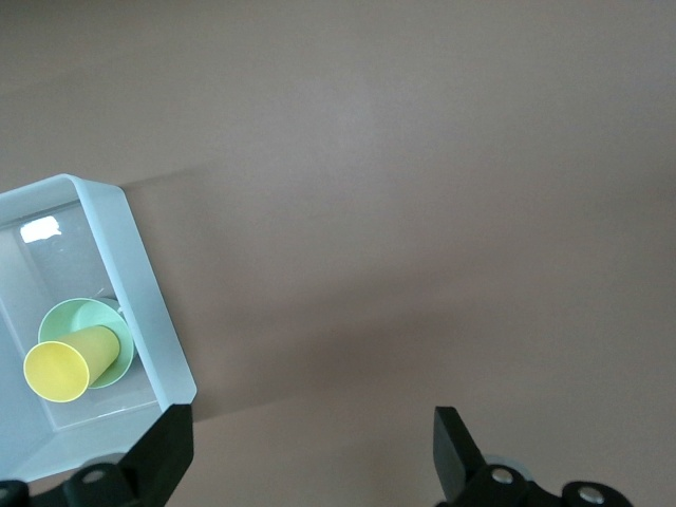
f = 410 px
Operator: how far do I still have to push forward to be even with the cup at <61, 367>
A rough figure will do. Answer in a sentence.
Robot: The approach-axis offset between the TCP and the cup at <61, 367> is 30 centimeters.
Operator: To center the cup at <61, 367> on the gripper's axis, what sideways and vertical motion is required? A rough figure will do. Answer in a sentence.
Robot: The alignment correction needed for the cup at <61, 367> in the gripper's own frame is 32 centimeters to the left and 9 centimeters down.
